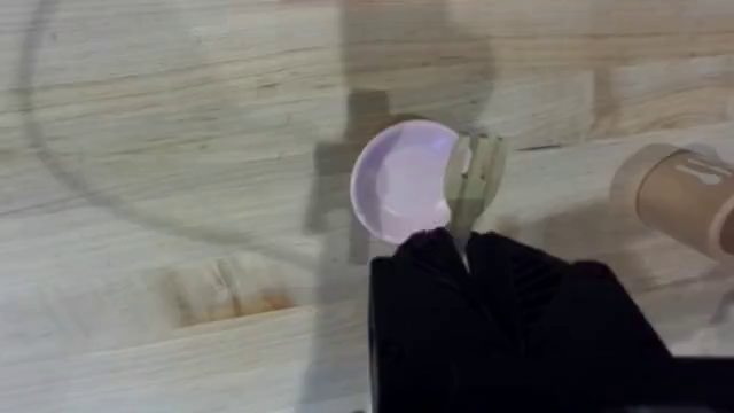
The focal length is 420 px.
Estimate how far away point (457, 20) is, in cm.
23.2
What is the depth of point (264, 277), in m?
0.272
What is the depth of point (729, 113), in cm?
28.9
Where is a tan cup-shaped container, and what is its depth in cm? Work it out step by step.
Position in the image: (673, 184)
Endpoints: (666, 233), (704, 156)
Size in pixels = √((704 - 666)² + (233 - 156)²) = 86 px
Physical size ≈ 5.8 cm
Distance from the camera = focal length × physical size / size in pixels = 420 × 5.8 / 86 = 28.3 cm
